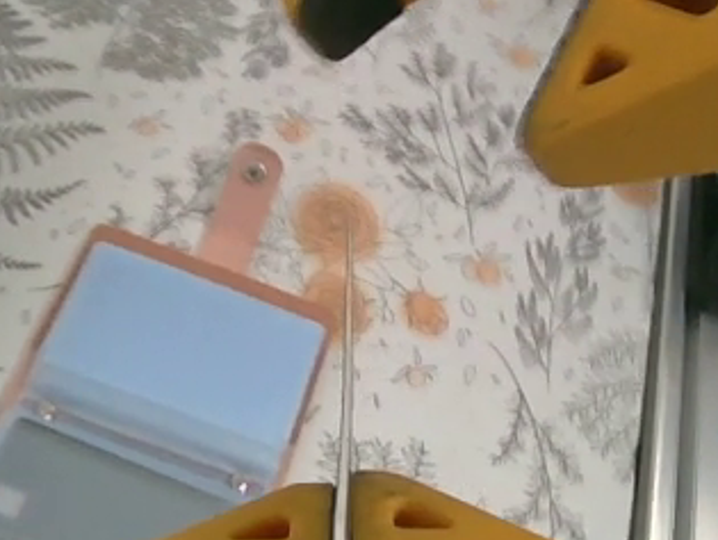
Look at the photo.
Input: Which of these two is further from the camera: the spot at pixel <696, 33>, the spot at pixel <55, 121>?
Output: the spot at pixel <55, 121>
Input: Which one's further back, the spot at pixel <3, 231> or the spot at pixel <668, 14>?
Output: the spot at pixel <3, 231>
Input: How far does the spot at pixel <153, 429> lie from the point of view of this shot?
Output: 12.8 inches
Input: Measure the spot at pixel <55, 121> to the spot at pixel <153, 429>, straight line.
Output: 5.8 inches
